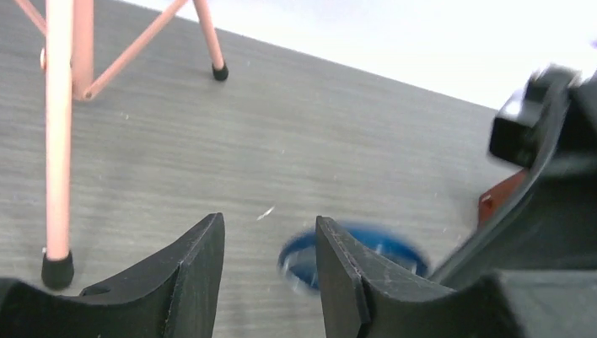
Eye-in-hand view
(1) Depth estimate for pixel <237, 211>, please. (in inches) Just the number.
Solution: 13.7
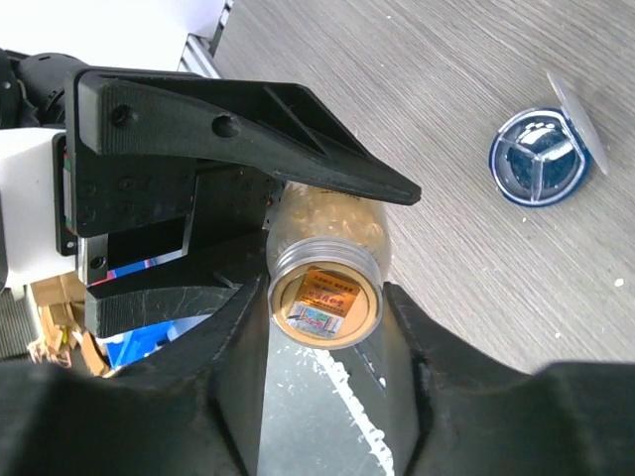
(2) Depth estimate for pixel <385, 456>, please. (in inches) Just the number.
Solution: 18.7
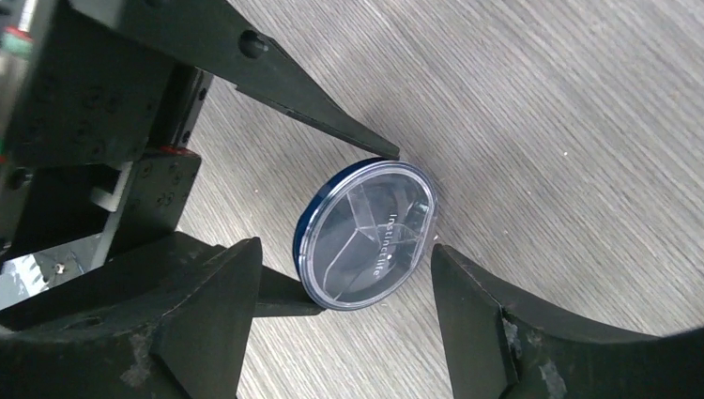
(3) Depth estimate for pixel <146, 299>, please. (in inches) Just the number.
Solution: 3.6
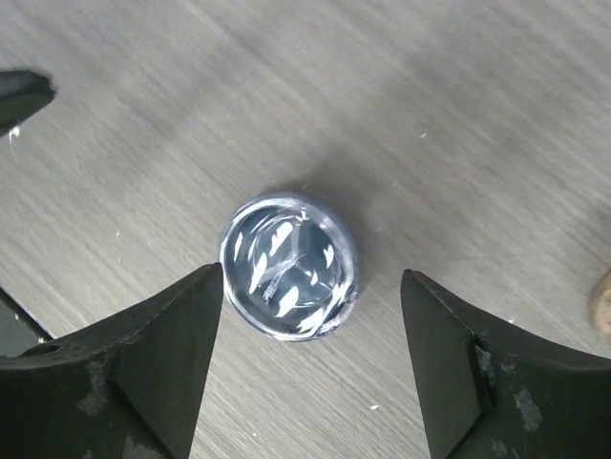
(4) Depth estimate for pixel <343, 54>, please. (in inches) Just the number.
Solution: 7.6
